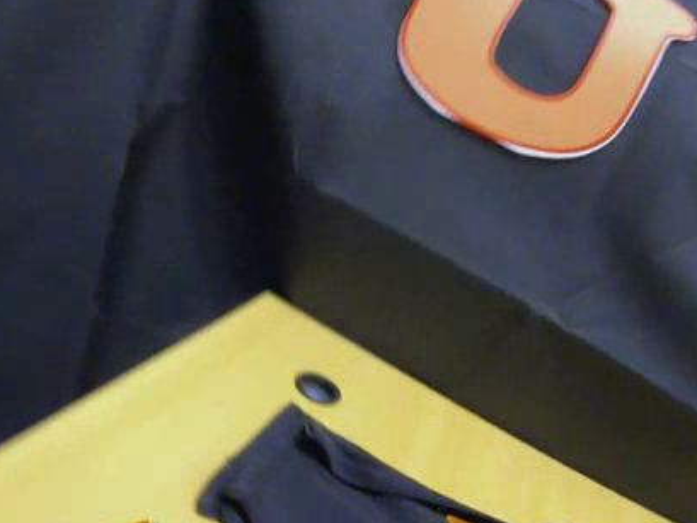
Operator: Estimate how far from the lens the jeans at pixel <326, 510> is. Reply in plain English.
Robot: Looks like 399 millimeters.
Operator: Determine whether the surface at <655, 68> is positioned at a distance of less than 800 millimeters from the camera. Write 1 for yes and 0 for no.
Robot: 1
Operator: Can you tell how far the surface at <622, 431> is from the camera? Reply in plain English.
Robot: Maybe 595 millimeters.
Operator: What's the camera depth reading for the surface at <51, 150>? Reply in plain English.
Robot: It's roughly 596 millimeters from the lens.
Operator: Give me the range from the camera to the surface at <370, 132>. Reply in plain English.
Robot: The surface at <370, 132> sits about 621 millimeters away.
